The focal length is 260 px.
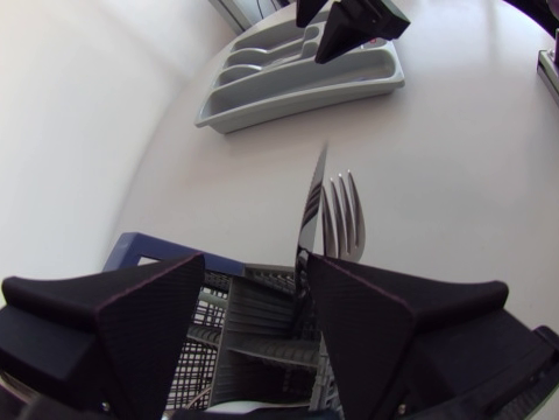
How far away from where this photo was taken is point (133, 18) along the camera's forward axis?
58.2 centimetres

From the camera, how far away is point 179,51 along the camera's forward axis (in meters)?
0.766

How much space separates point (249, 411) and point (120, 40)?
2.904 ft

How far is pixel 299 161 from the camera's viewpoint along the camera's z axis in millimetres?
359

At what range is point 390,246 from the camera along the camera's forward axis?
0.826 ft

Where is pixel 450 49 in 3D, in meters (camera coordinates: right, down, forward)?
(0.281, -0.244, 0.298)

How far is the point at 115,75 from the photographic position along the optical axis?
0.565m

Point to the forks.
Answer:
(342, 218)

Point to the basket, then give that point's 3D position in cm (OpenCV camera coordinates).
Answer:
(241,349), at (-2.4, 9.8, 16.5)

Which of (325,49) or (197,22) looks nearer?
(325,49)

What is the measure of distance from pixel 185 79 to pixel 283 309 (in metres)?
0.847

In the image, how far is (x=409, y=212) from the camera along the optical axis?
255 mm

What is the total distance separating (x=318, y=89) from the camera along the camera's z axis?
1.096 feet

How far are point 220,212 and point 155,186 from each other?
23.7cm

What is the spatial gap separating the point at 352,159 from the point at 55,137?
62.7 cm

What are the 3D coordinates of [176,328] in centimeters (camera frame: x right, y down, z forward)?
(-3.6, 4.3, 8.3)

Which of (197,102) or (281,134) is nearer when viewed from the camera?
(281,134)

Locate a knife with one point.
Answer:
(309, 216)

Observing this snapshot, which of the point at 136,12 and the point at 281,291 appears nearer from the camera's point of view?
the point at 281,291

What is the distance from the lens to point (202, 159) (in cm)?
48.4
